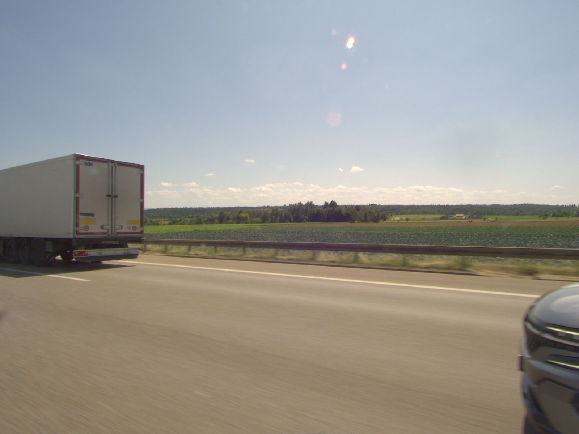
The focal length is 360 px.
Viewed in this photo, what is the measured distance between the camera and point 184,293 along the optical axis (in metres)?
8.58

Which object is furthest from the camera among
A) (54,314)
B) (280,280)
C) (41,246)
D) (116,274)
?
(41,246)

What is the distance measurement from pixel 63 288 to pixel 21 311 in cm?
257

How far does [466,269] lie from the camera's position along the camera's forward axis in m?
11.2

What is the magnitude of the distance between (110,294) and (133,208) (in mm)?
5712

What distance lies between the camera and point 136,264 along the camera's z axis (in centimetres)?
1559

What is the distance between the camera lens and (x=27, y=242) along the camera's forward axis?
15352mm

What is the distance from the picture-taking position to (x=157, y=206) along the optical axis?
14439 mm

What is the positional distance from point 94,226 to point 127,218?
2269 mm

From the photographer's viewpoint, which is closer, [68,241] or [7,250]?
[68,241]

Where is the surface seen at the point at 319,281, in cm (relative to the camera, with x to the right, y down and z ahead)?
(87, 178, 1001)

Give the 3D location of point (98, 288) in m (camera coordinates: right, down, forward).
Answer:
(-4.86, 1.76, 9.39)

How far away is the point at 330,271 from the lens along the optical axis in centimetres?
1253

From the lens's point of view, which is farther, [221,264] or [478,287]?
[221,264]

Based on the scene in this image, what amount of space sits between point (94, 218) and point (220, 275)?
178 inches

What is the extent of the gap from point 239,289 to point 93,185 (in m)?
6.89

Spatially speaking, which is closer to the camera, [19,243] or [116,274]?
[116,274]

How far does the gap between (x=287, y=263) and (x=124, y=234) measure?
6108mm

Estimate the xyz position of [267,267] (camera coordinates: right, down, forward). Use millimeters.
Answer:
(-809, 1892, 13842)

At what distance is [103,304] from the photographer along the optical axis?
7.37m

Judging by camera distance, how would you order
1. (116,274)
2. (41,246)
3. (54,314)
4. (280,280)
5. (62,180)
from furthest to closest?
1. (41,246)
2. (62,180)
3. (116,274)
4. (280,280)
5. (54,314)

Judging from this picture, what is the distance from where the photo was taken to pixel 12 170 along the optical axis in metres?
16.3

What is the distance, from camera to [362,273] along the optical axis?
11.9 metres
